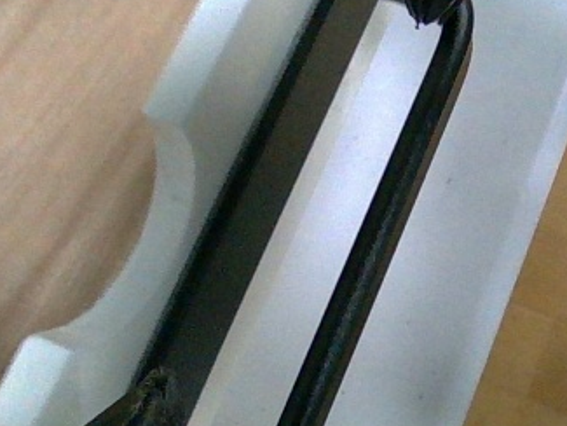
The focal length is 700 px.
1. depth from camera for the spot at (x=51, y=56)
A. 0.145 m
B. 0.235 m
B
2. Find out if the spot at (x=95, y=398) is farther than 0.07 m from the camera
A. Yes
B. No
A
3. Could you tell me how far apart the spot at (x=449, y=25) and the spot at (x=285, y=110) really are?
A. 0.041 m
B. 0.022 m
A
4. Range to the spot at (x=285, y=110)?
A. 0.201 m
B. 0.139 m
B
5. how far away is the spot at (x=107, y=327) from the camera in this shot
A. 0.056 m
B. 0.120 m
B
